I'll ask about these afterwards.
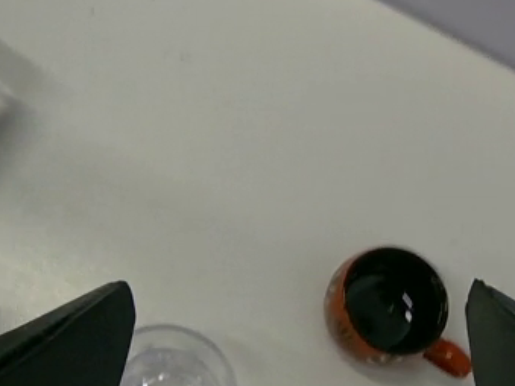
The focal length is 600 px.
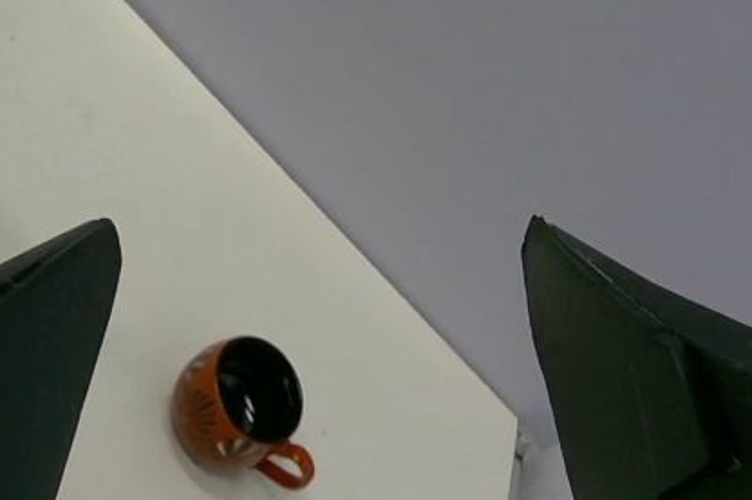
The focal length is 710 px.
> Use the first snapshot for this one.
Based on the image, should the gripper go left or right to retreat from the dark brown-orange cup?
left
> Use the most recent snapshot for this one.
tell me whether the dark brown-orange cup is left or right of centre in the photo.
left
